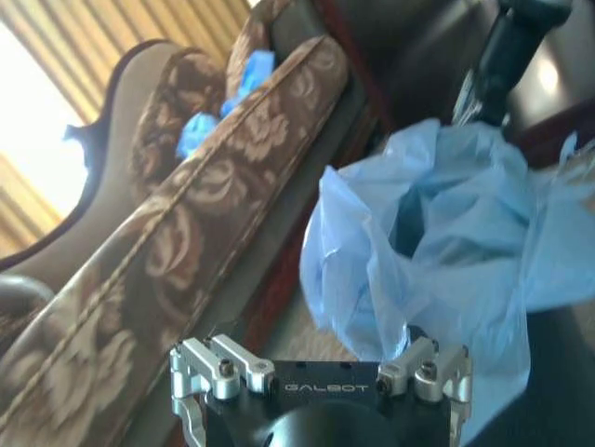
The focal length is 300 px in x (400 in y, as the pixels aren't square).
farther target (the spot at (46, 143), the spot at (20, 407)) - the spot at (46, 143)
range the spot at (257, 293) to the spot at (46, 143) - 5.6 ft
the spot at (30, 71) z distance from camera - 5.0 ft
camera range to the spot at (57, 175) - 6.0 ft
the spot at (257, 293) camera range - 2.7 ft
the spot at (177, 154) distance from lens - 4.4 ft
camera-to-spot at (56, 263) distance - 4.0 ft
